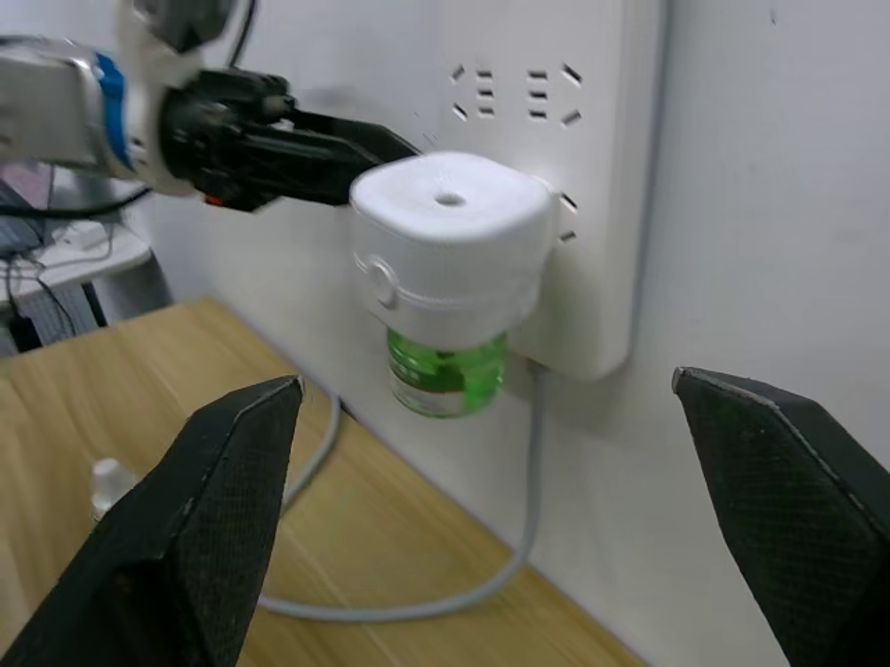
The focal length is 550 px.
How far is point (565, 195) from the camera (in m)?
0.184
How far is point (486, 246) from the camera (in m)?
0.149
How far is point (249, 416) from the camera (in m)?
0.080
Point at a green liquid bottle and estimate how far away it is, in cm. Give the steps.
Location: (437, 382)
Opposite edges: (391, 372), (501, 376)
Span in pixels = sqrt((501 - 391)**2 + (376 - 372)**2) = 110 px
True span ~ 3.9 cm
Distance from the camera = focal length * true span / span in pixels = 550 * 3.9 / 110 = 19.5 cm
